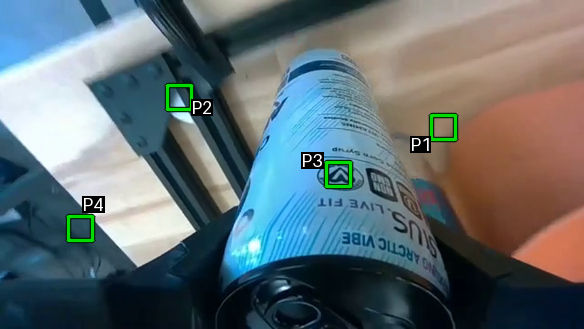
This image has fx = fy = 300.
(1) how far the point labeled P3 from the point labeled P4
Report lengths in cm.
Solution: That's roughly 142.4 centimeters.
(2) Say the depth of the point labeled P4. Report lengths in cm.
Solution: Its depth is about 117.7 centimeters.
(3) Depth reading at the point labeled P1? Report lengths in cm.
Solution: 21.2 centimeters from the camera.
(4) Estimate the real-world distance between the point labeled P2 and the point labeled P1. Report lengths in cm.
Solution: Around 18.6 centimeters, point to point.
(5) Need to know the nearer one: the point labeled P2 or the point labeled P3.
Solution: Should be the point labeled P3.
